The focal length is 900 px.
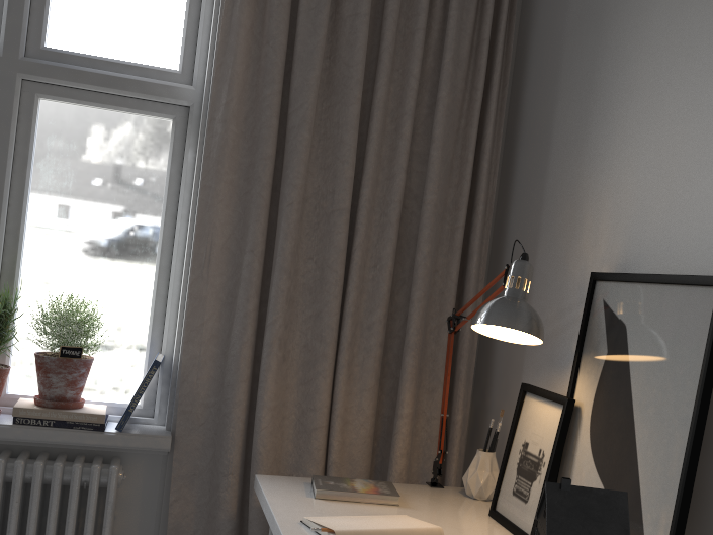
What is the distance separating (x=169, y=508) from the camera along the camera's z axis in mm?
2487

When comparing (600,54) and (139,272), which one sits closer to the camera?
(600,54)

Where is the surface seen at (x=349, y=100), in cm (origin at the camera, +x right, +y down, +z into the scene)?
(-2, -46, 252)

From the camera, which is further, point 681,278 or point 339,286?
point 339,286

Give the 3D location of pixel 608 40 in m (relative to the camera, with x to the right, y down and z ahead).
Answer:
(0.61, -0.55, 2.16)

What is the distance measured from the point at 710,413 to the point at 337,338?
117cm

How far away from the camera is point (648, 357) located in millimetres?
1694

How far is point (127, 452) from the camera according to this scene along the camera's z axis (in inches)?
99.7

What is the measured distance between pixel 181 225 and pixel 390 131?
66 centimetres

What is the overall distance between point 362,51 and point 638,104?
2.78ft

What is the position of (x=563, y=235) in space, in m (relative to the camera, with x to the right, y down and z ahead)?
(0.53, -0.08, 2.26)

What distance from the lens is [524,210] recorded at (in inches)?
99.9

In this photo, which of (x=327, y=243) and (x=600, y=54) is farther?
(x=327, y=243)

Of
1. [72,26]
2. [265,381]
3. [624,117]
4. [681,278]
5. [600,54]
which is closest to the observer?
[681,278]

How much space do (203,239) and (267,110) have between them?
39cm

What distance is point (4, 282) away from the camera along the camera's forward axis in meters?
2.55

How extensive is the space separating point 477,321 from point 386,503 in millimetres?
530

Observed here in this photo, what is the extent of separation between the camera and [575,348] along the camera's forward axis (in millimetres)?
1975

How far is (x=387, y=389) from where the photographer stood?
8.58 feet

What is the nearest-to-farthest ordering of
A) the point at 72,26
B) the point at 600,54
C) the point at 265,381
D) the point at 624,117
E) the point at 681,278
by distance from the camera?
1. the point at 681,278
2. the point at 624,117
3. the point at 600,54
4. the point at 265,381
5. the point at 72,26

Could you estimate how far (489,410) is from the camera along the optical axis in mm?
2596

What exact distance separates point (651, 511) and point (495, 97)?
4.58 ft

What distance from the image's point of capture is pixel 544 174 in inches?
95.7
